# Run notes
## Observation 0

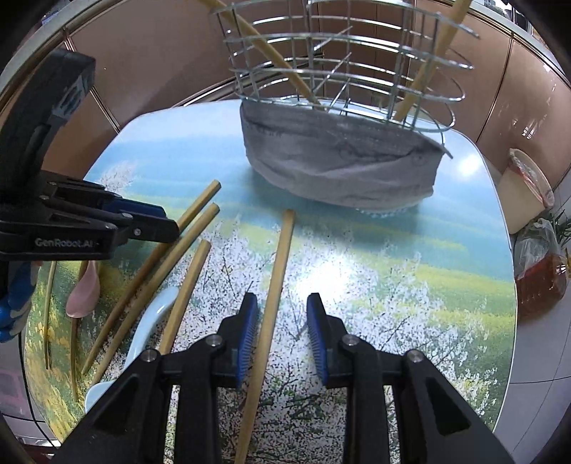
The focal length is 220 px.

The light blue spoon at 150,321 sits 0.14 m from the camera.
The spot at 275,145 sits 0.12 m from the camera.
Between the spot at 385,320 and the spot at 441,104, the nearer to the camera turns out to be the spot at 385,320.
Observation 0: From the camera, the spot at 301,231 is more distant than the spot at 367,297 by 0.03 m.
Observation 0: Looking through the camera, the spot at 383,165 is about 0.10 m away.
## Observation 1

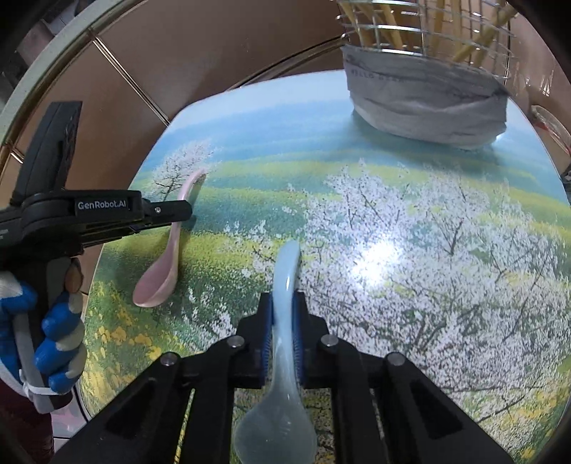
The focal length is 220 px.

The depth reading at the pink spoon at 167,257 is 0.17 m.
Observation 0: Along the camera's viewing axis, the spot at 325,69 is 0.51 m out.
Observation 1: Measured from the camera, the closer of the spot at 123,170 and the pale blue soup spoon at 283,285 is the pale blue soup spoon at 283,285.
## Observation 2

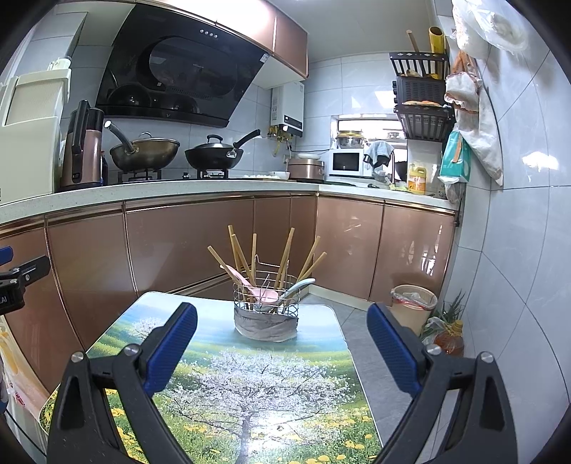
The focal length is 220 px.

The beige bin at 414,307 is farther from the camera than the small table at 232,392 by 0.60 m.
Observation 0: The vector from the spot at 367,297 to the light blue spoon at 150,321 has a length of 0.16 m.
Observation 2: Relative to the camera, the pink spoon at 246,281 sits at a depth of 0.47 m.
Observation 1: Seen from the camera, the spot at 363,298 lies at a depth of 0.12 m.
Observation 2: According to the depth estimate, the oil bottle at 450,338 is 0.62 m from the camera.
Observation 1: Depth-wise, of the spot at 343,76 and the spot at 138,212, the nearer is the spot at 138,212.
